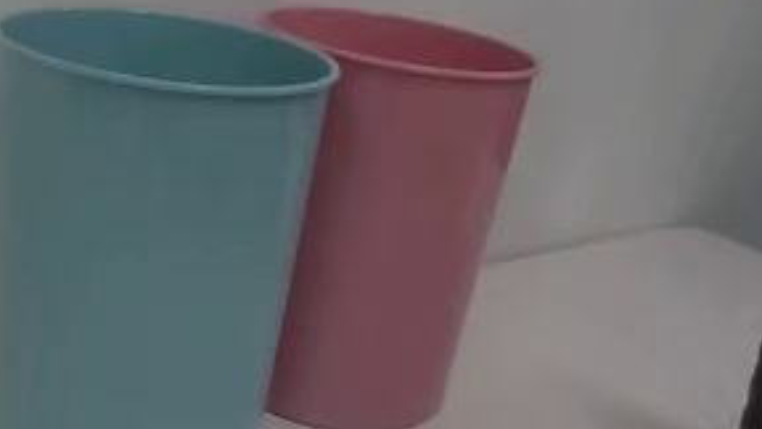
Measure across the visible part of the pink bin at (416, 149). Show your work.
Real span: about 25.5 cm
Opposite edges: (400, 17), (400, 427)
Apparent span = 427 - 17 = 410 px
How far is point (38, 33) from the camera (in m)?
0.516
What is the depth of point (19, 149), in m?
0.445
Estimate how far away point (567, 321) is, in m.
0.793
